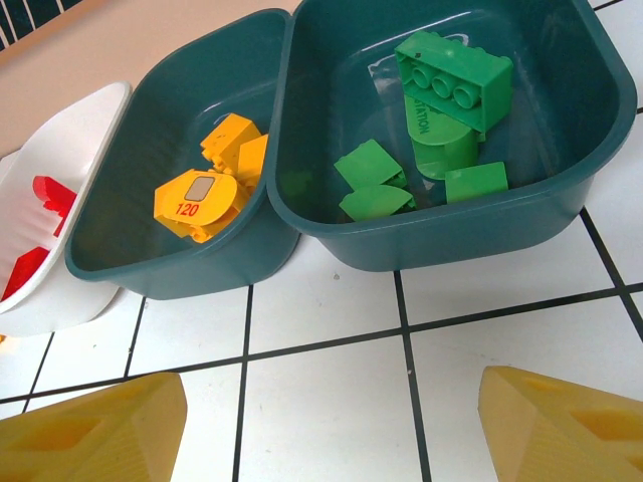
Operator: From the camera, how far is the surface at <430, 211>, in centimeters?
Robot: It's 16.0 cm away.
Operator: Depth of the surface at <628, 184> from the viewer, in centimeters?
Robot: Close to 19.9 cm.
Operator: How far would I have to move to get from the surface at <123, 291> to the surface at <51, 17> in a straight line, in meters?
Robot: Best guess: 0.360 m.
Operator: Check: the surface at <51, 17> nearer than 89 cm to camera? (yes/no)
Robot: Yes
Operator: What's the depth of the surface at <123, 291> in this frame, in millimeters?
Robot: Approximately 324 mm.
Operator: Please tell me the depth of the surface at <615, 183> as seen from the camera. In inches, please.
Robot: The depth is 8.0 in.
